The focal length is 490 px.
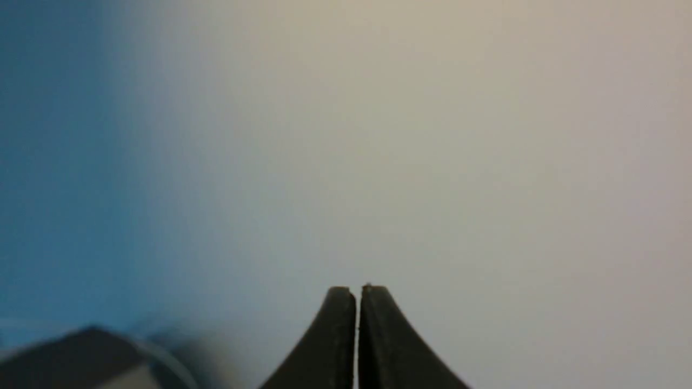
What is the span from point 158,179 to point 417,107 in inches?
8.45

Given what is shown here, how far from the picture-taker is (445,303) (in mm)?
342

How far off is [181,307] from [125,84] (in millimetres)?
189

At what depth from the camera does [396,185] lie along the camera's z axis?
0.349 m

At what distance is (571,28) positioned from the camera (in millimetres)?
320

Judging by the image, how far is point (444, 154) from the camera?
341mm

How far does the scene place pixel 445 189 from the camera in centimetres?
34.1

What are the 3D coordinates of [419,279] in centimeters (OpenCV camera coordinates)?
(5.0, 5.6, 34.6)

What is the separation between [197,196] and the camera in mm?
389

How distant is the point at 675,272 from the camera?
0.306 meters

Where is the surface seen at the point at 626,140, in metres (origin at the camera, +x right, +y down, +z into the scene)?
(0.177, -0.039, 0.313)

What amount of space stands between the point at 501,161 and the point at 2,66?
431 mm

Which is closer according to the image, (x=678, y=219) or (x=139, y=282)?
(x=678, y=219)

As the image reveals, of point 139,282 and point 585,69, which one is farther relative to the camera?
point 139,282

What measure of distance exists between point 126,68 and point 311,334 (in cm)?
38.3

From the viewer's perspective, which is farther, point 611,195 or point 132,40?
point 132,40

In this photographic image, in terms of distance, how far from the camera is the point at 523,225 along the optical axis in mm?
329

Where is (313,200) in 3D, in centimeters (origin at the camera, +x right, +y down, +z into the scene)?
(-2.6, 0.0, 36.5)

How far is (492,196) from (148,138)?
273 millimetres

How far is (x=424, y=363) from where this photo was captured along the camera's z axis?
0.081 m

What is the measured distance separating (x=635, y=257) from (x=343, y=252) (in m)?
0.192
